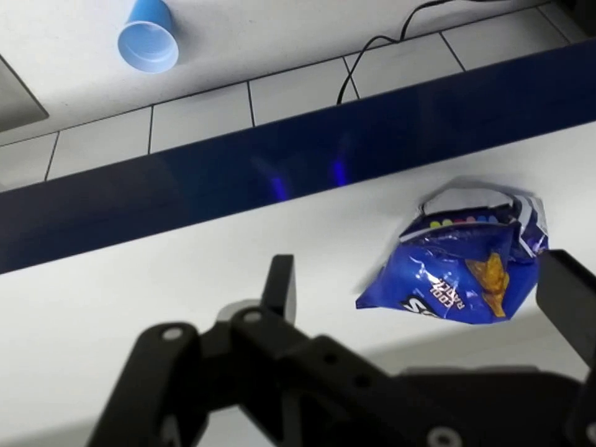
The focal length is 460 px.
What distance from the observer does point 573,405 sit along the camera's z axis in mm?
78

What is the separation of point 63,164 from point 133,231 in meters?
0.729

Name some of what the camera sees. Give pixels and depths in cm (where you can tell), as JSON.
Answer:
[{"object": "blue snack packet", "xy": [446, 273]}, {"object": "white floor", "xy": [166, 298], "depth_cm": 30.9}]

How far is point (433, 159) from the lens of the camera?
0.837ft

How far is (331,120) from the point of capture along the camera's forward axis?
0.290m

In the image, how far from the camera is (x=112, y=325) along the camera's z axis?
327mm

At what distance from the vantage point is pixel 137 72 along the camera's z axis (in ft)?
2.886

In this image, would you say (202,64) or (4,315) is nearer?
(4,315)

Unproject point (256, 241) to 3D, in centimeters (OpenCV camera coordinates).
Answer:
(-2.5, 1.1, 27.7)

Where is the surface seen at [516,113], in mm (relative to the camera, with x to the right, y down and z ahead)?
(129, -65, 261)

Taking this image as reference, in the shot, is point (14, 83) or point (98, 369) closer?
point (98, 369)

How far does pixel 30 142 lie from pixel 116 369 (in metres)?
0.749

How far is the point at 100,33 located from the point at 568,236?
2.636 feet

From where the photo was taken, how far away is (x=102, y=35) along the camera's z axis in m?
0.817

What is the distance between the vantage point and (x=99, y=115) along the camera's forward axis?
94.2cm

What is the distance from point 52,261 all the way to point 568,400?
267 mm

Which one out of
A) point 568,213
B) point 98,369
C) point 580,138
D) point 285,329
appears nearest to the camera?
point 285,329

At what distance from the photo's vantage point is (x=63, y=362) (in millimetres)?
363
